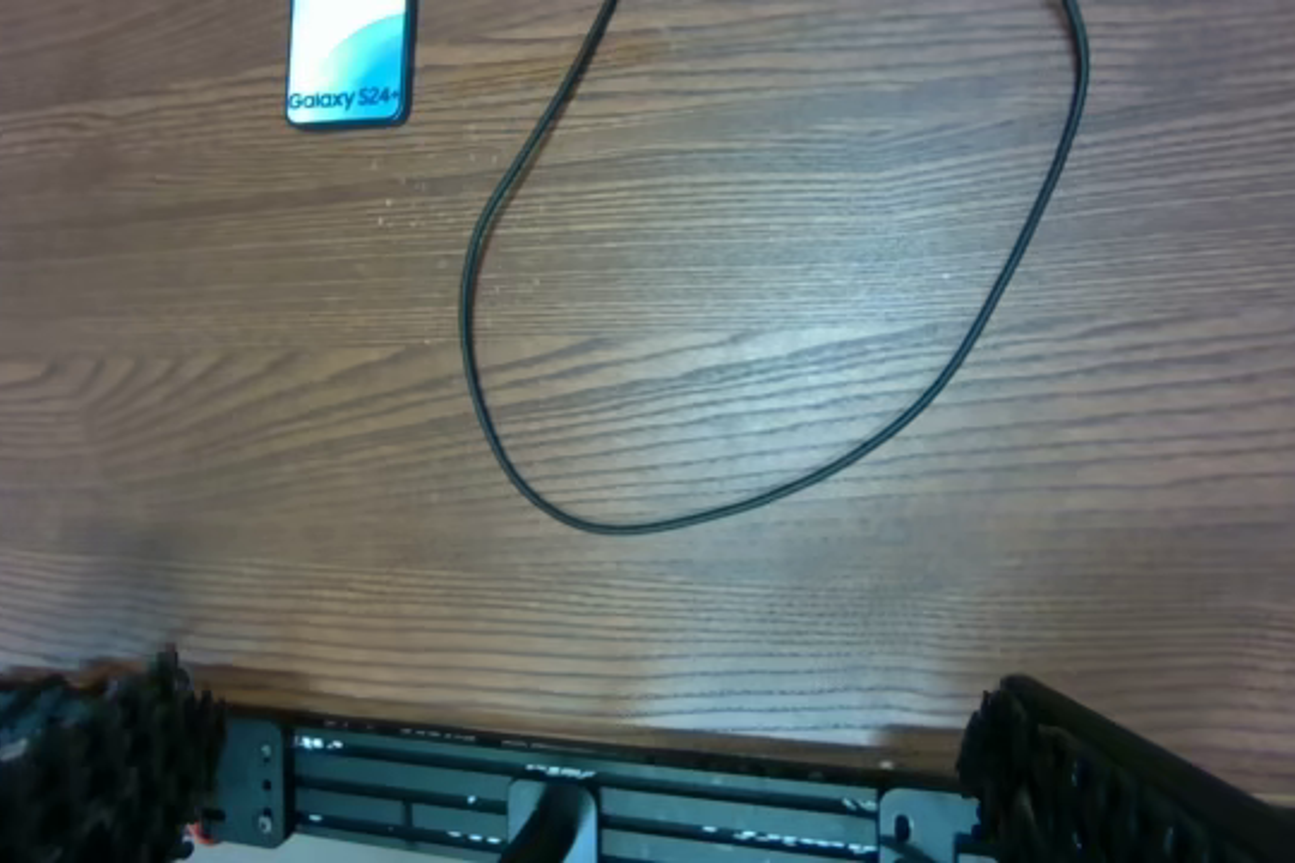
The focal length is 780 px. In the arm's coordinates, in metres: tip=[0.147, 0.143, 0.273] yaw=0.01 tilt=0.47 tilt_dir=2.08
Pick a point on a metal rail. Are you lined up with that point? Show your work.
Metal rail: pixel (689, 811)
Spot straight below the gripper: (756, 493)
Offset right in the picture ≈ -0.028 m
Offset up in the picture ≈ -0.148 m
Picture right, in the arm's axes = (cos(yaw), sin(yaw)) = (cos(0.01), sin(0.01)) = (1.000, 0.010)
Picture up, in the arm's axes = (-sin(yaw), cos(yaw)) = (-0.010, 1.000)
Move = offset right × picture right + offset up × picture up = -0.028 × (1.000, 0.010) + (-0.148) × (-0.010, 1.000) = (-0.027, -0.148) m
New position = tip + move = (0.147, 0.143) + (-0.027, -0.148) = (0.120, -0.005) m
Length of the move = √((-0.027)² + (-0.148)²) = 0.150 m
Lined up (within 0.02 m)? 0.150 ≥ 0.02, so no
